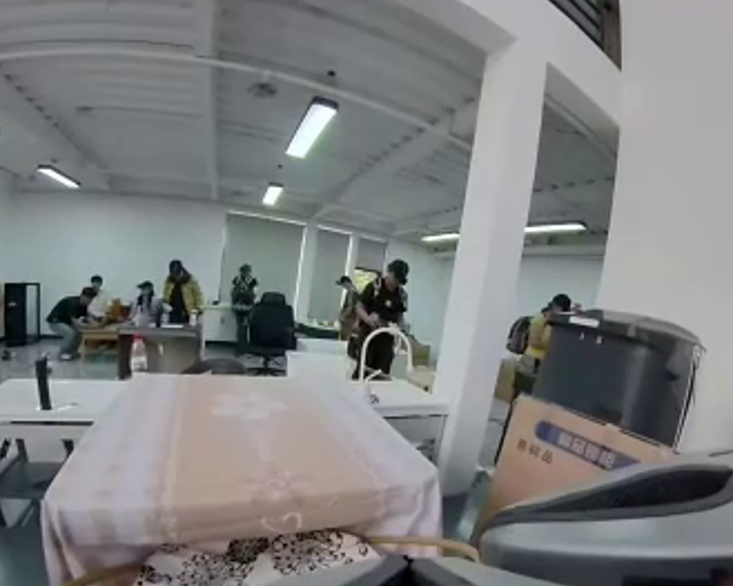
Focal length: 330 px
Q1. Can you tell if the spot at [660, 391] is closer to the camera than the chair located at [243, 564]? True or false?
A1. false

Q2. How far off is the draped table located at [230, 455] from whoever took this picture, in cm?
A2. 49.7

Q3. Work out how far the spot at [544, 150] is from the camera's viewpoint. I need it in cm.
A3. 297.0

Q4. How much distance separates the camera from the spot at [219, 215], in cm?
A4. 535.2

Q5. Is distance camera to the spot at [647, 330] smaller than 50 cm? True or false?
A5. false

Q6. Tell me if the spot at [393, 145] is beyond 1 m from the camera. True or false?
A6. true

